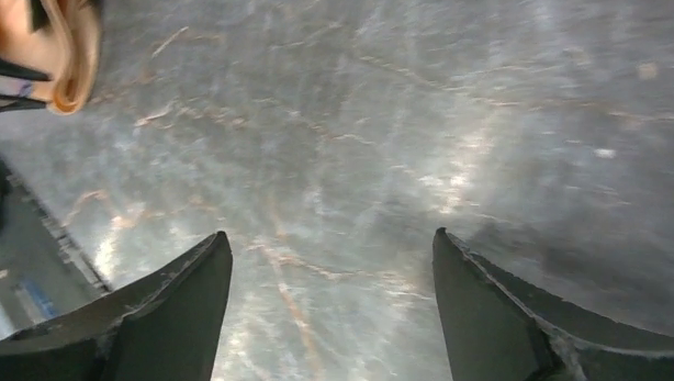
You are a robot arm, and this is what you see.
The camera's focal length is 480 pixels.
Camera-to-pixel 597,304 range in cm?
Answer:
13.7
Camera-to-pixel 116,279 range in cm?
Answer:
29.5
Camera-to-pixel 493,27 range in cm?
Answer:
15.2
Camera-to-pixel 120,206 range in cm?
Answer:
29.0
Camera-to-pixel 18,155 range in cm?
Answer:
38.3
